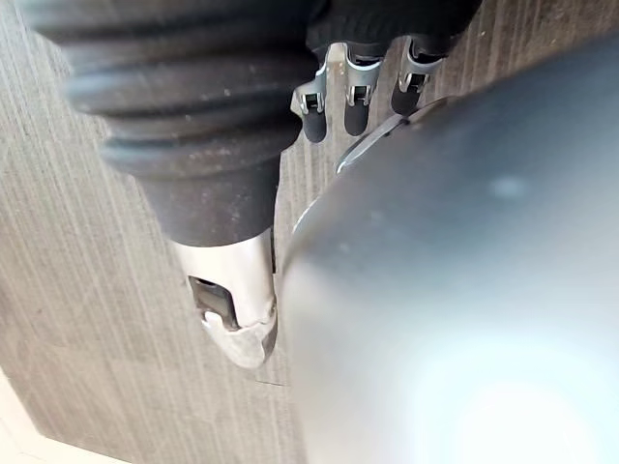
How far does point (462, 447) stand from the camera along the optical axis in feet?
0.27

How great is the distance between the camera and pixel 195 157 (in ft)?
0.27

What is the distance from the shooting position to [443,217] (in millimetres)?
81

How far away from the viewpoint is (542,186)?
70 mm

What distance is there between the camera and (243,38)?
0.07 m

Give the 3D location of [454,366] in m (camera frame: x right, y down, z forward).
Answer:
(0.034, 0.027, 0.065)

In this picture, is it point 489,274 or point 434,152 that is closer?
point 489,274

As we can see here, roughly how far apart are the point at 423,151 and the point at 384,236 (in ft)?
0.10

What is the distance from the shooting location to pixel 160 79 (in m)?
0.07

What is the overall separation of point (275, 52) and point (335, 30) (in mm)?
17

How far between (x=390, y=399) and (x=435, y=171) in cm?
6.5

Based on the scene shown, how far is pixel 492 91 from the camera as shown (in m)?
0.08

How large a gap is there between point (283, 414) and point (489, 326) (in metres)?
0.93

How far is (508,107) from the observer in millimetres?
77

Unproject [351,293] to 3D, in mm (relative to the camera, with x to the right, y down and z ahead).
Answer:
(15, 15, 88)

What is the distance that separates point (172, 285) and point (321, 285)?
31.00 inches

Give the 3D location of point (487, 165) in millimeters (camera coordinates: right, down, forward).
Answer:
(49, -21, 78)

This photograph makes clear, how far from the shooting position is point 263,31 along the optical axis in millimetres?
66

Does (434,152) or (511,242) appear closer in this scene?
(511,242)

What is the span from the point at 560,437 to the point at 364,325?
0.05m

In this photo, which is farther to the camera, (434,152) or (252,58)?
(434,152)
